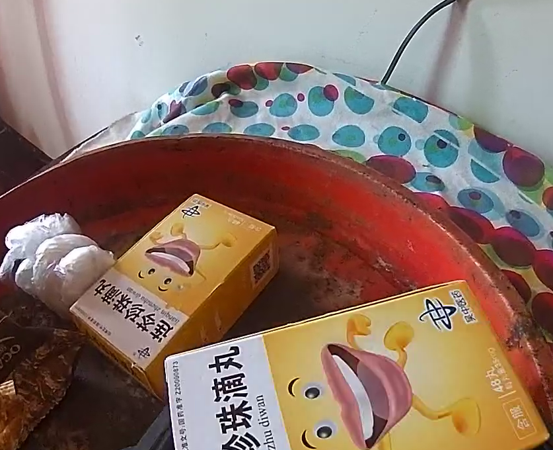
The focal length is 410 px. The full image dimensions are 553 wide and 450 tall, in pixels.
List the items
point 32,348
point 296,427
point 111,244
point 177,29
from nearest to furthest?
point 296,427 < point 32,348 < point 111,244 < point 177,29

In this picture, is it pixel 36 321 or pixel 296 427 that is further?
pixel 36 321

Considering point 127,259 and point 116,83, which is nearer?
point 127,259

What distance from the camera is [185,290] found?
0.519ft

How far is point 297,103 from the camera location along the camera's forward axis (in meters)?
0.327

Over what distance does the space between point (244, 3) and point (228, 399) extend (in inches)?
17.57

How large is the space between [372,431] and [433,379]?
1.9 centimetres

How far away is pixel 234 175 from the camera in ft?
0.780

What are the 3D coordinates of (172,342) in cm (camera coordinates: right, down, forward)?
(-3.9, 4.2, 14.3)

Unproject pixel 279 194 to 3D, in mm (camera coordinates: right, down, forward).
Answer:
(1, -17, 233)

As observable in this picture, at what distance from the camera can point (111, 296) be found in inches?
6.24

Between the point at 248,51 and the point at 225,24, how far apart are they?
49 millimetres

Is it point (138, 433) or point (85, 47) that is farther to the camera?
point (85, 47)

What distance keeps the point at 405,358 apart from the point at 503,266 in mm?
148

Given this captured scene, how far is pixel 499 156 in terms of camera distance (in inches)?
9.65

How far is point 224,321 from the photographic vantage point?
17.1 centimetres

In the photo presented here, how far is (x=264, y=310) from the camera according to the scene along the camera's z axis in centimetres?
18.8

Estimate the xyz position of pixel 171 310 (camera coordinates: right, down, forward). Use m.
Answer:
(-0.041, 0.031, 0.152)

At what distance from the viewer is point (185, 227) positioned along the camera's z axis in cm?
18.6

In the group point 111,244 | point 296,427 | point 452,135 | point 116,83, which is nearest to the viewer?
point 296,427

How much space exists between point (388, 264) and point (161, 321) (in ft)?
0.381

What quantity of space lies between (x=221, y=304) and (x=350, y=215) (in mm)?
87

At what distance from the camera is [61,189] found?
23.0cm
